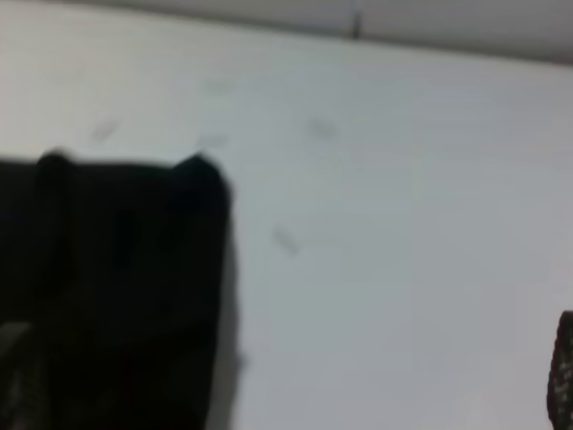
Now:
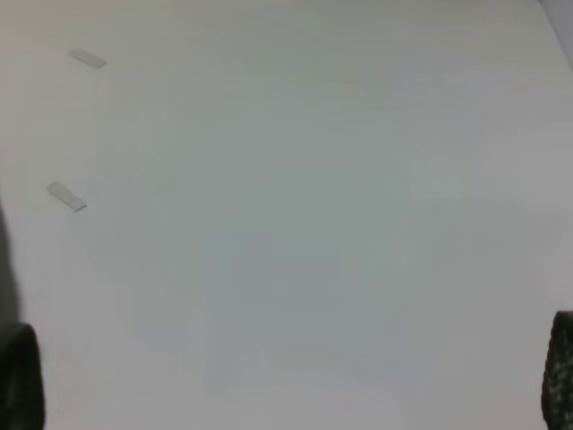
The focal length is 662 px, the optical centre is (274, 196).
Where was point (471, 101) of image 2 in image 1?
out of view
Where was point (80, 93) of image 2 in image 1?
[308, 156]
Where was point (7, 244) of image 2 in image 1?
[235, 273]
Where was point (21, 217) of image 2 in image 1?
[249, 253]
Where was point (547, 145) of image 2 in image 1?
out of view
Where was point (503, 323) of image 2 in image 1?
out of view
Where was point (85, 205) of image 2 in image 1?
[299, 250]
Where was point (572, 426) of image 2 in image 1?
on the gripper
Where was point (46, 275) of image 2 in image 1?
[261, 304]
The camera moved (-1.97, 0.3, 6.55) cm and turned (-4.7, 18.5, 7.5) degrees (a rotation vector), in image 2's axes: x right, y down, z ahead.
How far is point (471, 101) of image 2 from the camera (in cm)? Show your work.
Match in image 1: out of view, so can't triangulate
Depth ≈ 57.4 cm
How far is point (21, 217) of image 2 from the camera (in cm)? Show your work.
Match in image 1: (249, 253)
Lens distortion: small
Corrected for the turn = (249, 253) rotated by (4.7, -18.5, -7.5) degrees = (30, 218)
Disparity in x = 30 - 21 = 9 px, too small to triangulate
Depth ≈ 44.1 cm
